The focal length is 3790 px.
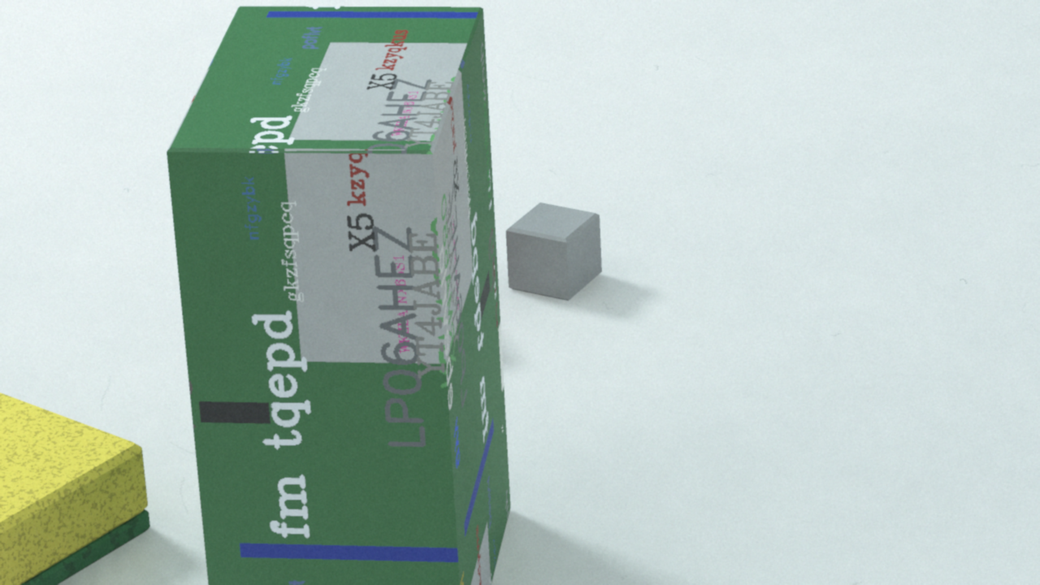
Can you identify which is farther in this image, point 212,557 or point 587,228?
point 587,228

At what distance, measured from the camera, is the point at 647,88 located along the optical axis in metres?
1.341

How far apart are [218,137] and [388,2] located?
1.614ft

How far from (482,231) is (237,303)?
0.289 ft

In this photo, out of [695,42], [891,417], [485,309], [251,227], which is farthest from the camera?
[695,42]

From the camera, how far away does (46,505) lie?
103.8 cm

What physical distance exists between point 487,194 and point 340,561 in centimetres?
11.1

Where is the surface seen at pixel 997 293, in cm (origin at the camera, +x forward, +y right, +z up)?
(118.4, 14.9, 0.0)

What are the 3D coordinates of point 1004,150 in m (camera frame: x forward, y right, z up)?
(1.280, 0.164, 0.048)

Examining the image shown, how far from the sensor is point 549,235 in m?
1.186

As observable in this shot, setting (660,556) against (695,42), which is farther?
(695,42)

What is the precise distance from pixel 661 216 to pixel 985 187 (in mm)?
108

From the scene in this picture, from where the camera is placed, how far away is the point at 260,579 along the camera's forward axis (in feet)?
3.238

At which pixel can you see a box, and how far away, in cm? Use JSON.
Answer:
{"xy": [344, 299], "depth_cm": 94.7}

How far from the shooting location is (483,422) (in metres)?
1.020

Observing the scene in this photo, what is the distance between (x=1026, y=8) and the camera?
1391 mm

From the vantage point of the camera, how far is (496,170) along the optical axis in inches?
50.58

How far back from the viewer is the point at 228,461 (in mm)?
972
